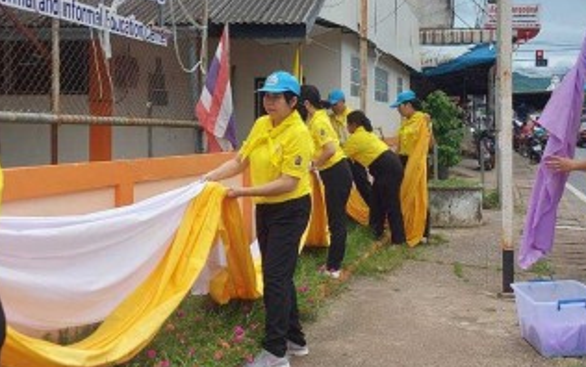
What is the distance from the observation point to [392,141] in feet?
46.7

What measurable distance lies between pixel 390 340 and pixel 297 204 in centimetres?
135

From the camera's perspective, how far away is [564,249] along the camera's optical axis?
387 inches

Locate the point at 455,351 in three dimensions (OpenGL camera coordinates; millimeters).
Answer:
(1055, -1088, -5414)

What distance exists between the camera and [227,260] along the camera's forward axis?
547 cm

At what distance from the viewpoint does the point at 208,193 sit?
5048 mm

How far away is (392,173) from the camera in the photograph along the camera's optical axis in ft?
29.4

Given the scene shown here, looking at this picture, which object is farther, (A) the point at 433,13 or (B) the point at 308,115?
(A) the point at 433,13

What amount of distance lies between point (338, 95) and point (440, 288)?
2914 millimetres

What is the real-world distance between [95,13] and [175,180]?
4.56 feet

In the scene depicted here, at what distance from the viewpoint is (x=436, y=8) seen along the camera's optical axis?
24.9m

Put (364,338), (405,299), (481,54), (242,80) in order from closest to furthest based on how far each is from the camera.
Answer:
(364,338) < (405,299) < (242,80) < (481,54)

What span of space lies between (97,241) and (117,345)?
1.81ft

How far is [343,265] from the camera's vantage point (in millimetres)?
7734

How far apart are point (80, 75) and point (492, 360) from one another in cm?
746

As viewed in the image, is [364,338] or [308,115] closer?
[364,338]

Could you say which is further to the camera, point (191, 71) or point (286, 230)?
point (191, 71)

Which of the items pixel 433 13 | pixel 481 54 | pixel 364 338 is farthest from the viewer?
pixel 433 13

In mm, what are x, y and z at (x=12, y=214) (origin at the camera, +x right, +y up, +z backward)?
(-1394, -151, -4034)

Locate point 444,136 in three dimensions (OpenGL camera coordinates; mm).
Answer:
(2793, 880, -15106)

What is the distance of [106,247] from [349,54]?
955 centimetres

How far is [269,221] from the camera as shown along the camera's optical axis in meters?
4.95

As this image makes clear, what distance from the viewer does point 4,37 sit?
24.2 feet
